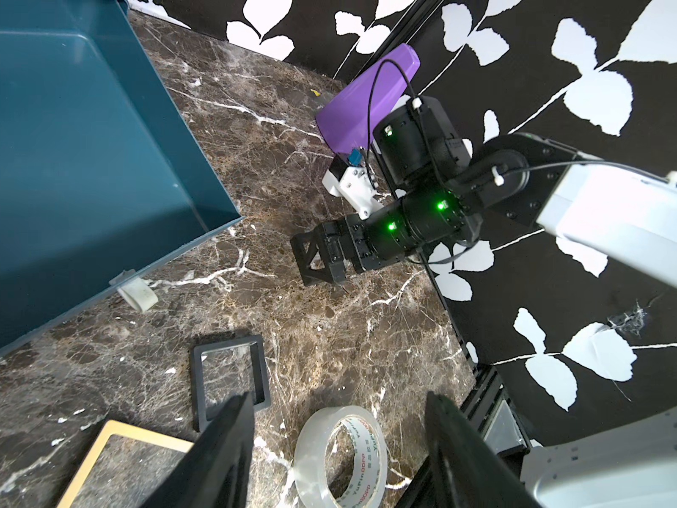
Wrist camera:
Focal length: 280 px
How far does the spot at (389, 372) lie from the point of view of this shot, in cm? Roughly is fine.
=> 44 cm, roughly.
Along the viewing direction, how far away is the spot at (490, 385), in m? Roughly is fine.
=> Around 0.60 m.
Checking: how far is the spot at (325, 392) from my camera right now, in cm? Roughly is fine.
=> Roughly 36 cm.
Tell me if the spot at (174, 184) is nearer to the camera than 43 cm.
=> Yes.
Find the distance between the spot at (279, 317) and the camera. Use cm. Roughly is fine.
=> Maybe 36 cm.
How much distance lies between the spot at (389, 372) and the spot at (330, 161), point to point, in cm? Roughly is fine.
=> About 37 cm apart.
